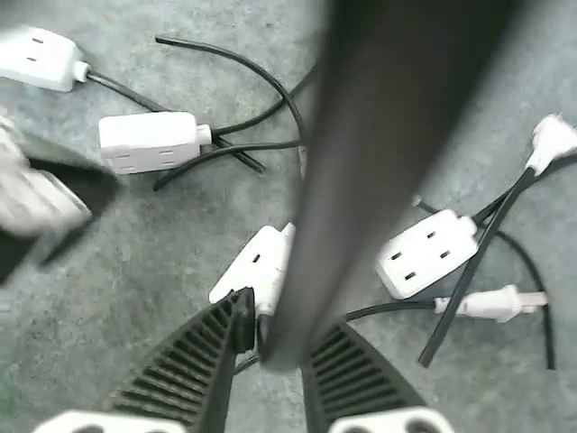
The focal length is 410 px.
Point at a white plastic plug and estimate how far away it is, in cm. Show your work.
Pixel: (431, 248)
Endpoints: (382, 280), (472, 223)
Apparent size = sqrt((472 - 382)**2 + (280 - 223)**2) = 107 px
Real size ~ 5.9 cm
Distance = focal length * real size / apparent size = 410 * 5.9 / 107 = 22.6 cm
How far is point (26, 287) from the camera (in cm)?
22.1
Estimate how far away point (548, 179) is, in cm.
23.6
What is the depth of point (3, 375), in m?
0.212
